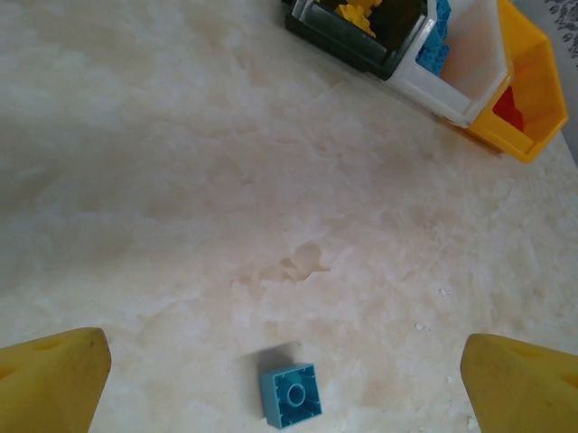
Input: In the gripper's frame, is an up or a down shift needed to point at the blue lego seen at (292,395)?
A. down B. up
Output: A. down
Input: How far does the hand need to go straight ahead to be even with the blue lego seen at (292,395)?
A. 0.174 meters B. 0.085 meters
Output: B. 0.085 meters
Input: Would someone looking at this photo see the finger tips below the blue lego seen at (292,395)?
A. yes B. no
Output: B. no
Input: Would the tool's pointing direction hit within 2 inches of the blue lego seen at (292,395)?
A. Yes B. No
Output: B. No
